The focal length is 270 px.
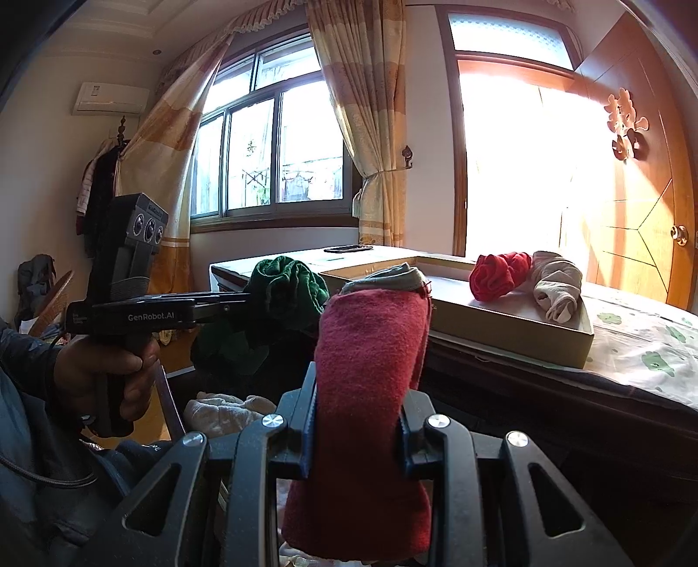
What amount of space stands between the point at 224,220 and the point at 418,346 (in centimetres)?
212.0

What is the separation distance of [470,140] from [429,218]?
55.7 centimetres

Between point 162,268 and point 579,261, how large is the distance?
288.6 centimetres

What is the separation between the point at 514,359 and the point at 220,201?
7.393ft

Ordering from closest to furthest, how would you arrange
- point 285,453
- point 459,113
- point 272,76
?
1. point 285,453
2. point 459,113
3. point 272,76

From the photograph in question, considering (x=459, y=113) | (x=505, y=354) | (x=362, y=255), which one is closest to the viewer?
(x=505, y=354)

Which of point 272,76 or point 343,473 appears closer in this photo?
point 343,473

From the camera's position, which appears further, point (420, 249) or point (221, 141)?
point (221, 141)

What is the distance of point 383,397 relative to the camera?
0.083m

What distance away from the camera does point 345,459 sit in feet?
0.247

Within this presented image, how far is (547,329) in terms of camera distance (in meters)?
0.162

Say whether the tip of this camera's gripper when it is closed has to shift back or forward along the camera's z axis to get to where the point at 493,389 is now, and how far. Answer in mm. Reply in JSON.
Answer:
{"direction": "forward", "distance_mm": 65}

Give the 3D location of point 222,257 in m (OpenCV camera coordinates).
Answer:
(-1.010, -0.336, 1.904)

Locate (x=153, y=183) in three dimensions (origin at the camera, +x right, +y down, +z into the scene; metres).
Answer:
(-1.473, -0.869, 1.438)

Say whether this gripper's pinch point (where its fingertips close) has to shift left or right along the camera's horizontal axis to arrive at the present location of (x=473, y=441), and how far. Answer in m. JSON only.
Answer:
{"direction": "right", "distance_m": 0.037}

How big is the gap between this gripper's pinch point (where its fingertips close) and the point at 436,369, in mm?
133

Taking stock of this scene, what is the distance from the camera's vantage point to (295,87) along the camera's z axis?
4.566ft

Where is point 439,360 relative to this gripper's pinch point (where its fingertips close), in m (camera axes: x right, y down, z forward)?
(0.078, 0.017, 0.101)

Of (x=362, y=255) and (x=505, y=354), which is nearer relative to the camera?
(x=505, y=354)

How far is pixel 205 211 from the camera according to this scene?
2029mm

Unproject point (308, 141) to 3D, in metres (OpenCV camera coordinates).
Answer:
(-0.283, -1.035, 1.514)

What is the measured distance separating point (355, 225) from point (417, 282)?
1.384 m

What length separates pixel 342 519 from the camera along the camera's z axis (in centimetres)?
6.7

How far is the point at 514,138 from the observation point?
1133 millimetres

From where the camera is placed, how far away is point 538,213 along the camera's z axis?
1.194m

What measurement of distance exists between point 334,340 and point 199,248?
7.764ft

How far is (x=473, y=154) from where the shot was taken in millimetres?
1240
